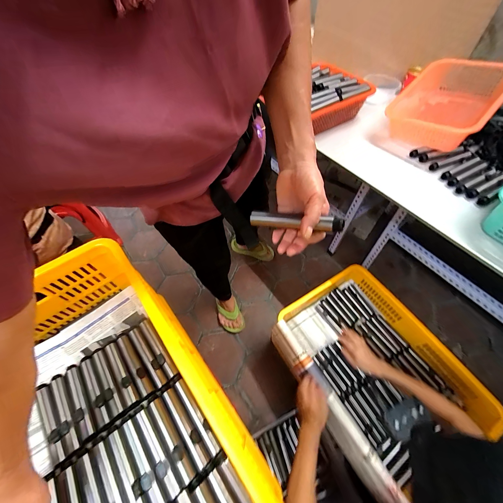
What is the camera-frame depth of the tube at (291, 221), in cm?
35.4
